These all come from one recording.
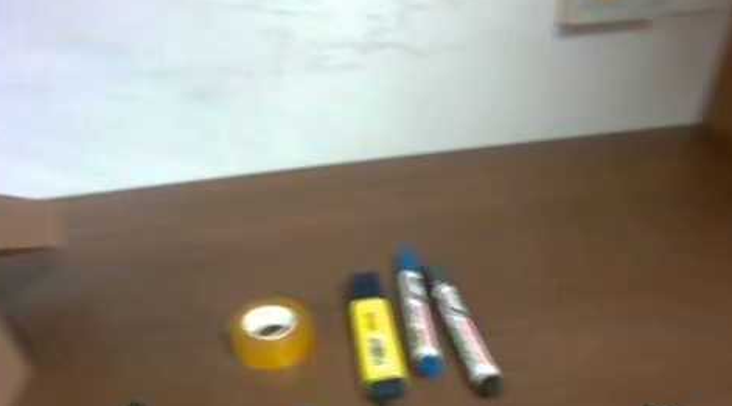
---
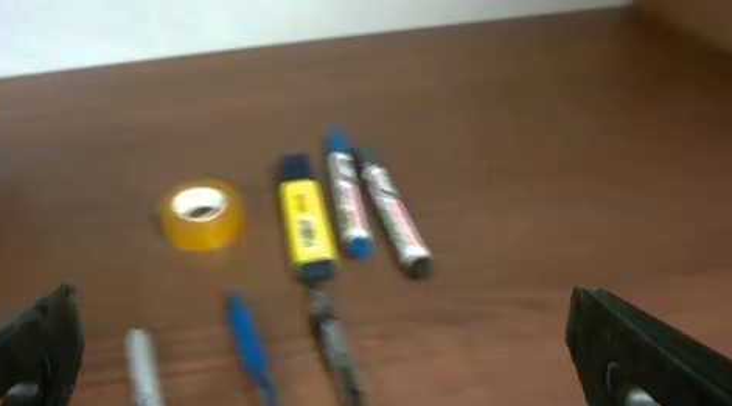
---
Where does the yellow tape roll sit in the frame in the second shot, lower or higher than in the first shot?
higher

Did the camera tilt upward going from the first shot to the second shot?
no

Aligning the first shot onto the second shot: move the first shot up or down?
up

